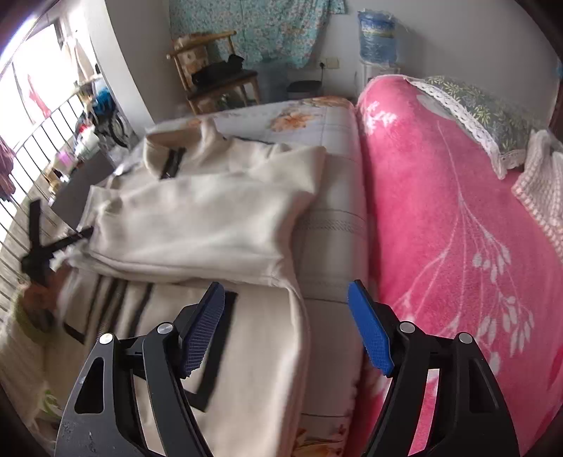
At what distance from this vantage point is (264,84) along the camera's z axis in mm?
1349

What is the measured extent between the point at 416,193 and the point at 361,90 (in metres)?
1.595

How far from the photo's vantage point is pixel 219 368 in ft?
0.494

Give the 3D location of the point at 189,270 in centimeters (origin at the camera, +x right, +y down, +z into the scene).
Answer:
(-9.5, 3.8, 19.2)

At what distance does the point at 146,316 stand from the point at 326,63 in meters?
1.719

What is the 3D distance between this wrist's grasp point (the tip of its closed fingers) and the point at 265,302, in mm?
56

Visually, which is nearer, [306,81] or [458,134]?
[458,134]

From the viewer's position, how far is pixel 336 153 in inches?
10.88

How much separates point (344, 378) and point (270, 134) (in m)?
0.362

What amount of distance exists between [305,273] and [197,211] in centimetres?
14.6

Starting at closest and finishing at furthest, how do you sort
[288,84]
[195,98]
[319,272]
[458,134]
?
[319,272], [458,134], [195,98], [288,84]

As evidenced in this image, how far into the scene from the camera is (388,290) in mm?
171

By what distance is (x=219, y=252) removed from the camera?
19.8cm

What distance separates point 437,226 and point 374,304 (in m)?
0.126

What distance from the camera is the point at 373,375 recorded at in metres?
0.136

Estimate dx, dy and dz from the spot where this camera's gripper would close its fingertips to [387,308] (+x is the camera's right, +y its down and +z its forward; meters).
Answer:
(0.043, -0.002, -0.044)

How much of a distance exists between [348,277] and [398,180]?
0.127 m

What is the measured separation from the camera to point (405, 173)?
0.693 feet

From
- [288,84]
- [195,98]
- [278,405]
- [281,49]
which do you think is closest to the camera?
[278,405]

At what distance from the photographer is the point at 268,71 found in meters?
1.271

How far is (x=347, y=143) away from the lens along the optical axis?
0.288 metres

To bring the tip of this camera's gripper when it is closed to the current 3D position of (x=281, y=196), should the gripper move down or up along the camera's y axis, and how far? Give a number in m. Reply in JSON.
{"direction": "up", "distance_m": 0.072}

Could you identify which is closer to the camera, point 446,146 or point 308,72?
point 446,146

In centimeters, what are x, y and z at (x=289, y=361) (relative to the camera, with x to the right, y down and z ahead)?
(0.1, 9.6, 13.9)

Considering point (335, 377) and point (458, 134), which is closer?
point (335, 377)

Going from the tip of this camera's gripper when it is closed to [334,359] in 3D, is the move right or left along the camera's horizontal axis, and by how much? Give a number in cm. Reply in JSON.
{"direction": "right", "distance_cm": 3.4}

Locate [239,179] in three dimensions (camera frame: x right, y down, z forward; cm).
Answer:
(-6.2, -6.7, 26.6)
